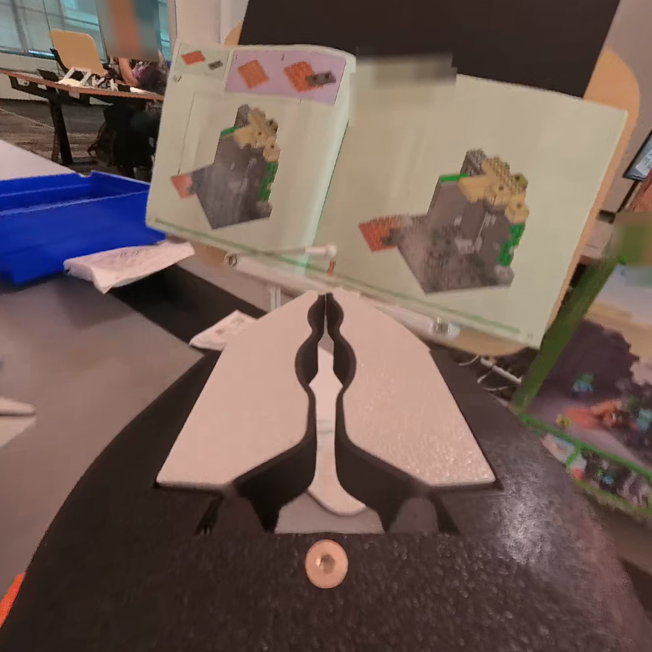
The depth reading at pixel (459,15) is 0.255 m.
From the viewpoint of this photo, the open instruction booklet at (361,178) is 0.284 m away.
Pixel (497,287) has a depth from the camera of 0.261 m.
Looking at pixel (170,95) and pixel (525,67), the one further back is pixel (170,95).
